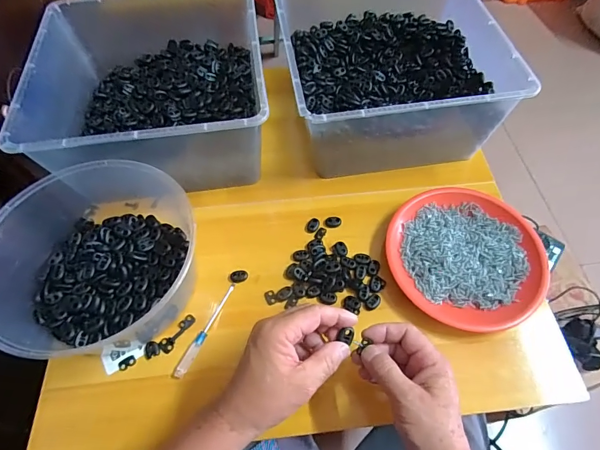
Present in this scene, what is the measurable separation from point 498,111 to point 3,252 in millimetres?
644

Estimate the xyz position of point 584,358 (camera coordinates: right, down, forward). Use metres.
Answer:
(0.478, 0.223, 0.617)

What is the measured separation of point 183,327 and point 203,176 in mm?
206

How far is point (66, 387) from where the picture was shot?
42.7 cm

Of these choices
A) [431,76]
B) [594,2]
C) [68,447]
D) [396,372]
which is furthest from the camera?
[594,2]

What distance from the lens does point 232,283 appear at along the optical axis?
48.2 cm

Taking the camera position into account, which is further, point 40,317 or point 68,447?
point 40,317

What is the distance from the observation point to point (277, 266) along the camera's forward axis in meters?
0.498

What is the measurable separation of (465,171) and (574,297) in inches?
15.63

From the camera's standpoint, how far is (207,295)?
1.564 feet

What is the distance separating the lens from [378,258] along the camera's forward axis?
0.496 meters

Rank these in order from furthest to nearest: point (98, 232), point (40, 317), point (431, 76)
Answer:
point (431, 76)
point (98, 232)
point (40, 317)

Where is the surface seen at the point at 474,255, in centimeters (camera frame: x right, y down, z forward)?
(22.1, 3.8, 47.1)

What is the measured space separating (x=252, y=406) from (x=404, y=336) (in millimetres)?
155

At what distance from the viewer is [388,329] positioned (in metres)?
0.367

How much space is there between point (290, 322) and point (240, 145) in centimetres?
26.5

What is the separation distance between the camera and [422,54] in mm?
604

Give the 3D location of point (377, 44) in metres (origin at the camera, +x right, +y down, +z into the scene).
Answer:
(0.129, -0.299, 0.620)

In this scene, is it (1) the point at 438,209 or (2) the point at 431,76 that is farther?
(2) the point at 431,76

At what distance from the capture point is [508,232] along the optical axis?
0.489 metres

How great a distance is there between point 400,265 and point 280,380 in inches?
8.93

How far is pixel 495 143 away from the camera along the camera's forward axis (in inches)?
50.04

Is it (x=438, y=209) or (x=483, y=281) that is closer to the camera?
(x=483, y=281)
